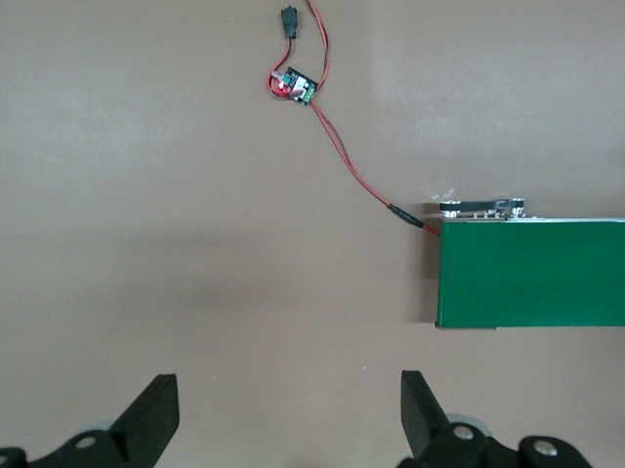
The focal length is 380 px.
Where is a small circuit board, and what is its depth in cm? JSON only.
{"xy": [300, 88], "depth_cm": 53.0}
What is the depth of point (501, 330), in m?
0.596
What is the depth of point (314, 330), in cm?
60.8
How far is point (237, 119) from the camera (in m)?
0.550
